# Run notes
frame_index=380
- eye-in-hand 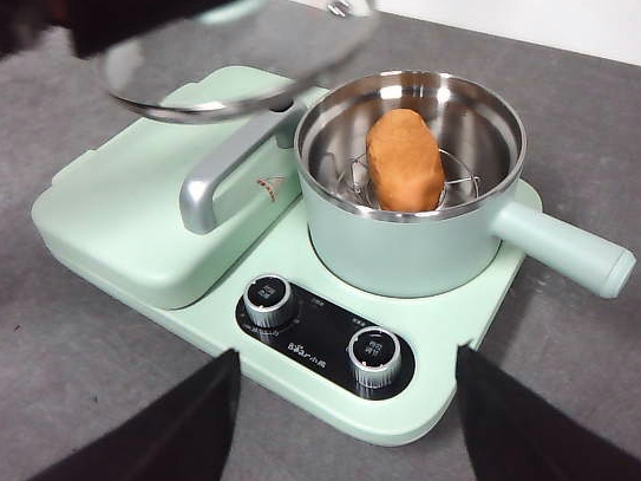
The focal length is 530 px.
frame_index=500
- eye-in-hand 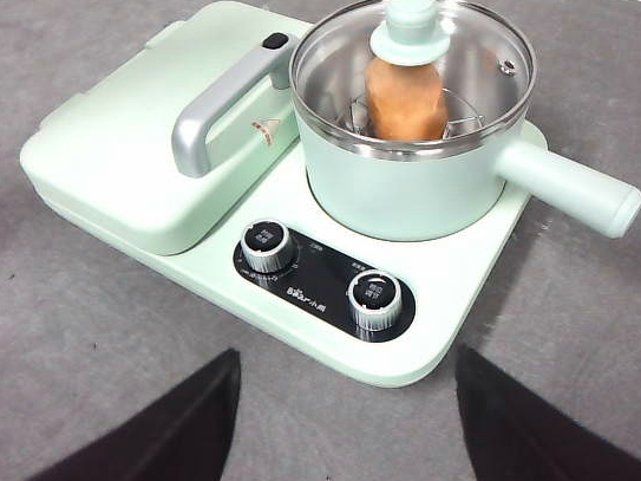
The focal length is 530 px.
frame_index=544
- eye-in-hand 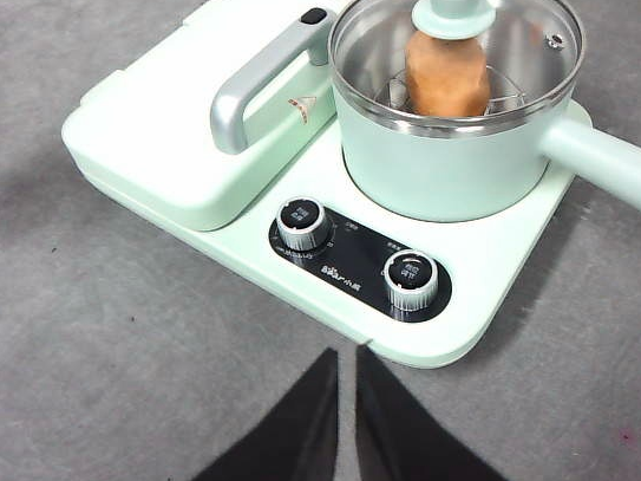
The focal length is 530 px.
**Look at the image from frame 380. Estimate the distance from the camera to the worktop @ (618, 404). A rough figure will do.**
approx. 366mm

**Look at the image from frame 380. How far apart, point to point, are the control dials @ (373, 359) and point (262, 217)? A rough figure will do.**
approx. 152mm

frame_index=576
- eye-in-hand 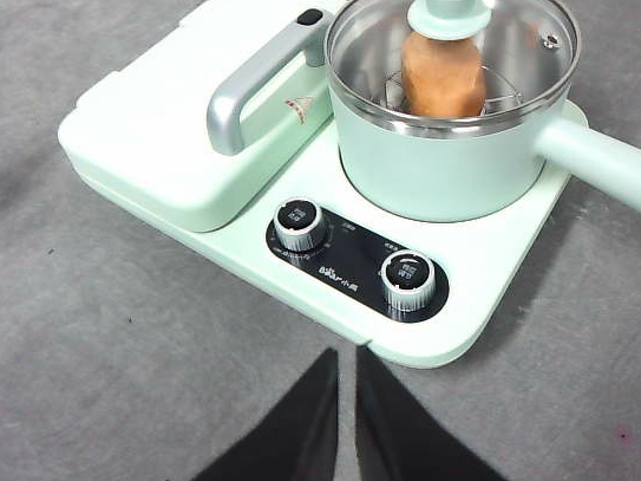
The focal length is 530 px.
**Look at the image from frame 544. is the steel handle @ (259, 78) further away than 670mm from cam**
nope

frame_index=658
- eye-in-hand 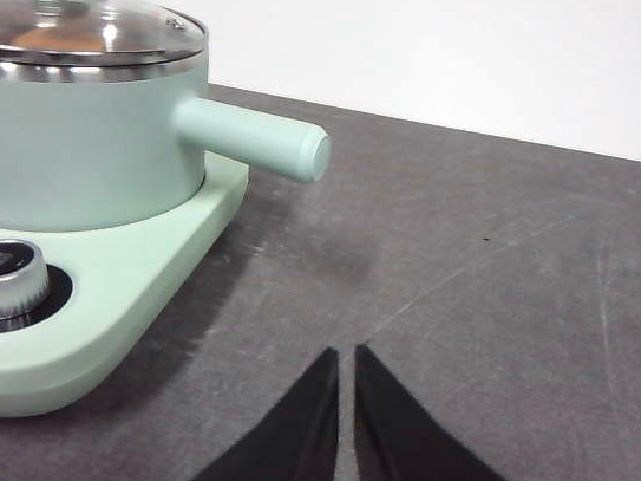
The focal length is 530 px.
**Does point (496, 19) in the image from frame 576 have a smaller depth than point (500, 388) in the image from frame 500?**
nope

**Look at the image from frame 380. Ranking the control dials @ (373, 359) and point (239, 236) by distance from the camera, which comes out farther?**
point (239, 236)

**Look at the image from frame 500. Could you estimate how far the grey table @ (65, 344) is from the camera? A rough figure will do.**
approx. 415mm

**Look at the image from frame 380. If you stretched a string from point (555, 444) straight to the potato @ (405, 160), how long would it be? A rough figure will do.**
approx. 288mm

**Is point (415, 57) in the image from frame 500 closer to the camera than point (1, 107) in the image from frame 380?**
yep

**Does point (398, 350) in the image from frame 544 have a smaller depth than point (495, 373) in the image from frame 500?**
nope

